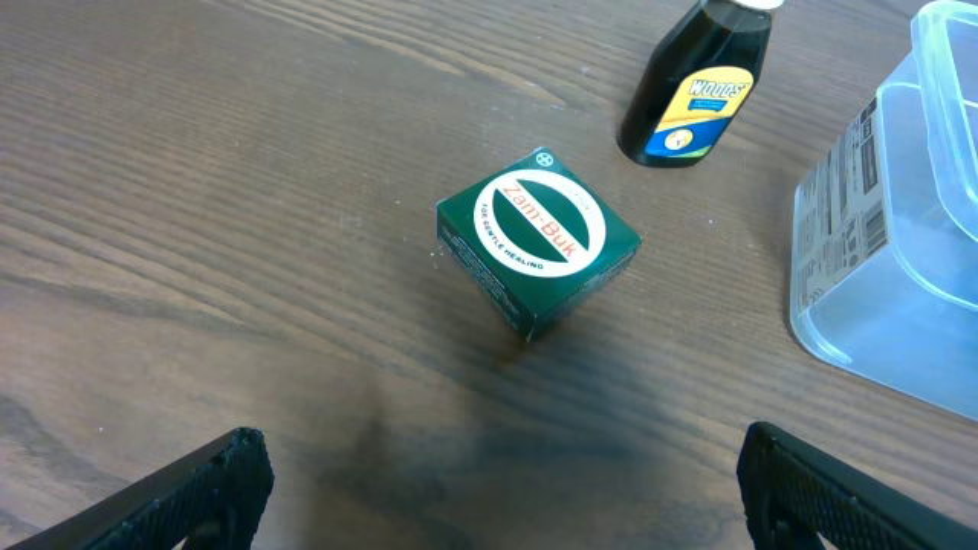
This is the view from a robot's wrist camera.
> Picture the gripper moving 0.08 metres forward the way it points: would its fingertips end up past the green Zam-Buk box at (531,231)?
no
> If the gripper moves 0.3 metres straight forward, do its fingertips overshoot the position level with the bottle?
yes
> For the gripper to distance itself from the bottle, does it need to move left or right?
left
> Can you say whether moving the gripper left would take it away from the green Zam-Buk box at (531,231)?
yes
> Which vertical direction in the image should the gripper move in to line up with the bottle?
up
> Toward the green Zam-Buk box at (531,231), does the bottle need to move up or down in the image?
down
